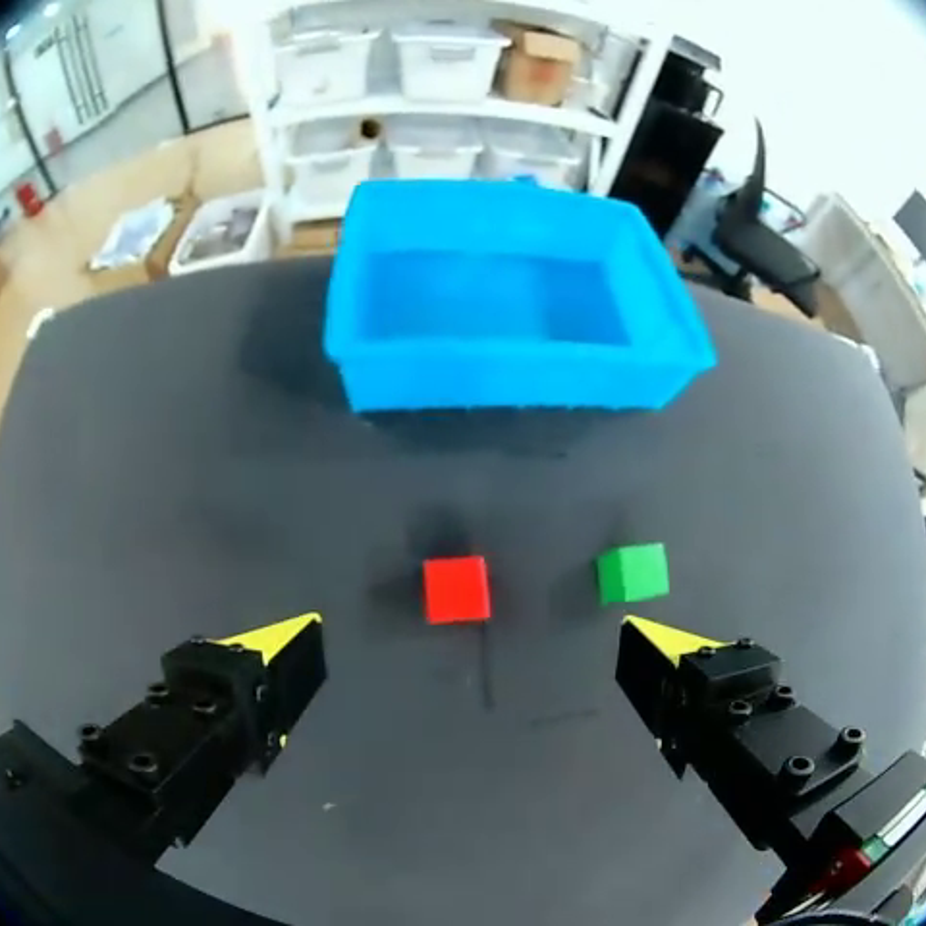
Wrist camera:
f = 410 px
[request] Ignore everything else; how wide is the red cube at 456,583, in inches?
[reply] Around 1.2 inches
